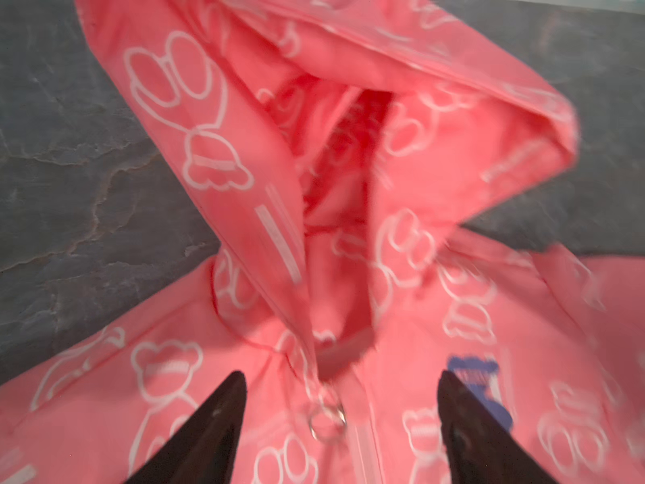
Query: What is the Euclidean distance from the gripper fingertips to the navy bear logo at pixel <473, 370> in centimetres? Roughly is fine.
Result: 13 centimeters
